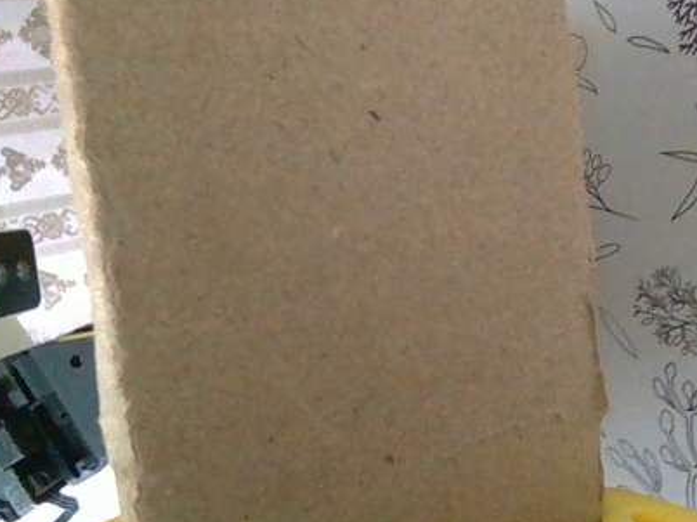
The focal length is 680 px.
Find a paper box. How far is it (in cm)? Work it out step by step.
Position in the image: (316, 66)
Opposite edges: (92, 289), (588, 232)
Span in pixels = sqrt((588 - 92)^2 + (289 - 232)^2) = 499 px
True span: about 5.0 cm
Distance from the camera = focal length * true span / span in pixels = 680 * 5.0 / 499 = 6.8 cm
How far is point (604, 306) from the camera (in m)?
0.16
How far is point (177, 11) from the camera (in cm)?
5.8
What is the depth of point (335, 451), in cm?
6.6
